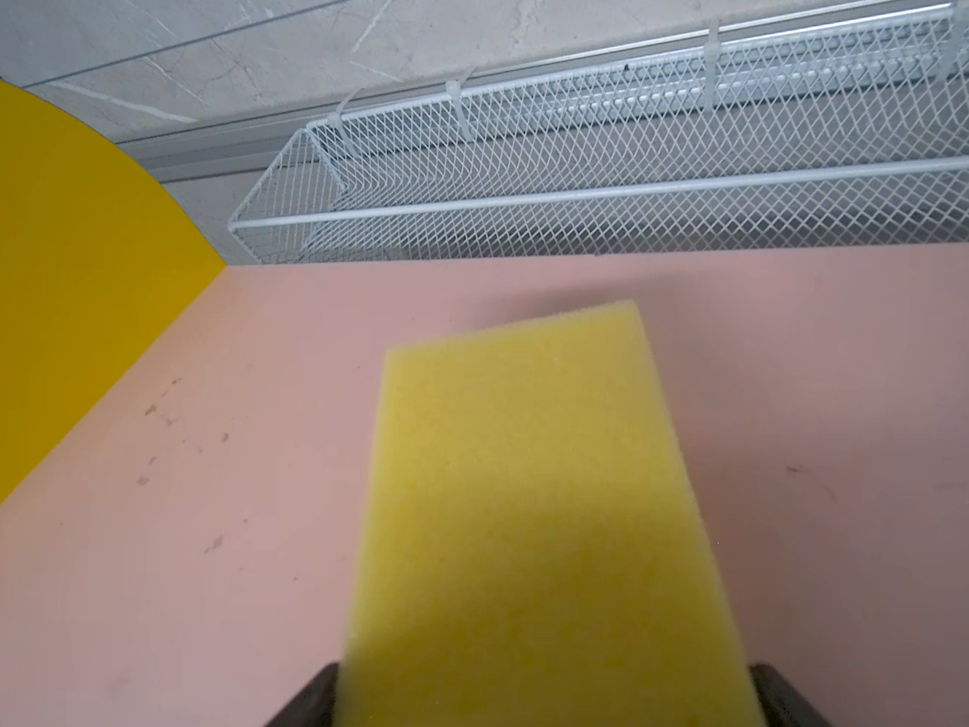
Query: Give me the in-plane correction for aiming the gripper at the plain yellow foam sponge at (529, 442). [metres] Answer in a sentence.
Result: The horizontal and vertical correction to target the plain yellow foam sponge at (529, 442) is 0.006m left and 0.037m up.
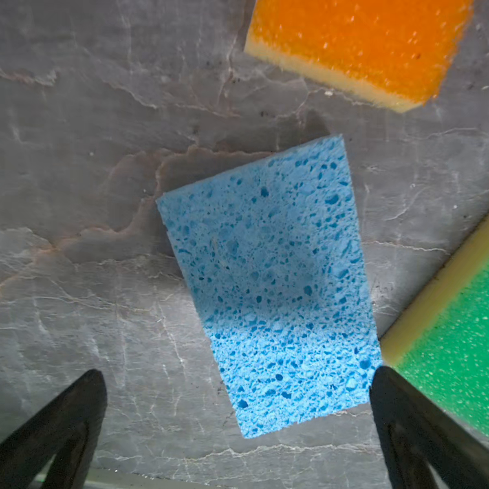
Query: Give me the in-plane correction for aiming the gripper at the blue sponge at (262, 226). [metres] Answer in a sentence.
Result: The horizontal and vertical correction to target the blue sponge at (262, 226) is 0.010m right and 0.040m up.
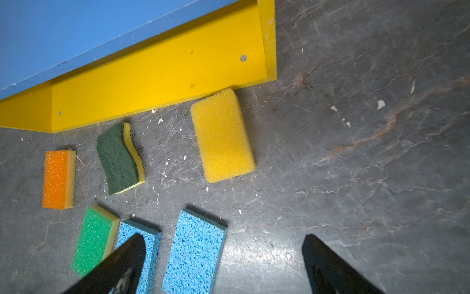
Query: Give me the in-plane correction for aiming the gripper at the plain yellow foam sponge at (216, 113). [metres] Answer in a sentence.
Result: The horizontal and vertical correction to target the plain yellow foam sponge at (216, 113) is 0.017m left and 0.023m up.
